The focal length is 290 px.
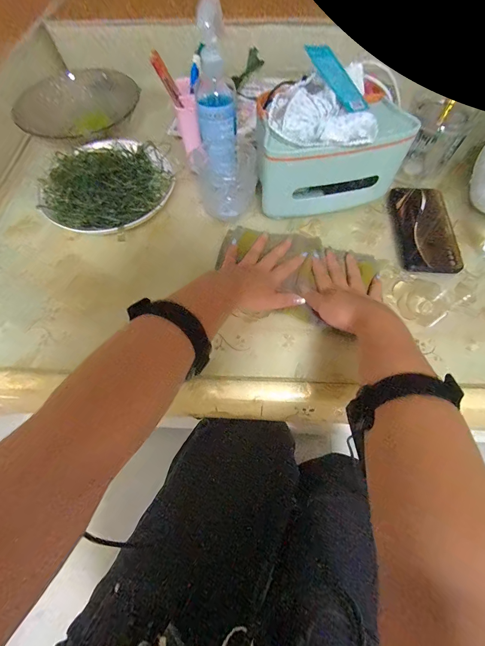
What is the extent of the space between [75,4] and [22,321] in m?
1.527

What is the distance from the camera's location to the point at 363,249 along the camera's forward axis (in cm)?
42.9

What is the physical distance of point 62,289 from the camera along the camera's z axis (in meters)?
0.412

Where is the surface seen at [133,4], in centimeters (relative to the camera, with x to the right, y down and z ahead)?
(-46.6, -135.9, 124.4)

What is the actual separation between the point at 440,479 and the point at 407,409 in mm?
45

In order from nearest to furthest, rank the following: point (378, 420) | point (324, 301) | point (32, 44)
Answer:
point (378, 420) → point (324, 301) → point (32, 44)

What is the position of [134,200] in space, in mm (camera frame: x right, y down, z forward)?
(-159, -179, 429)

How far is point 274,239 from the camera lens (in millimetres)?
421

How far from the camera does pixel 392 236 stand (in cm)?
43.3

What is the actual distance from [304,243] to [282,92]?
0.606 ft

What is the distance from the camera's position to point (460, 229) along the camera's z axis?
1.464 ft

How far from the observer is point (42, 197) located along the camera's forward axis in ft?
1.462

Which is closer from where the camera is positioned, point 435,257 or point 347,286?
point 347,286

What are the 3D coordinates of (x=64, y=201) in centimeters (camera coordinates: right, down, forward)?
(-26.4, -18.0, 43.2)

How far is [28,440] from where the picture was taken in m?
0.175

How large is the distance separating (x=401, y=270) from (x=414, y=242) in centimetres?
5.1

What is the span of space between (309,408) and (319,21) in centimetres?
112.3

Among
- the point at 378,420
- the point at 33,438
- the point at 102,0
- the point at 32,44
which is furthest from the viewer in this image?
the point at 102,0

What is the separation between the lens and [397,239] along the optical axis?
1.413ft

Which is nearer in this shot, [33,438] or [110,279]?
[33,438]

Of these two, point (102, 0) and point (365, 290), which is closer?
point (365, 290)

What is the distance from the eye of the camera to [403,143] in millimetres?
372

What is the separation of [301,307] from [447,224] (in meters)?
0.271
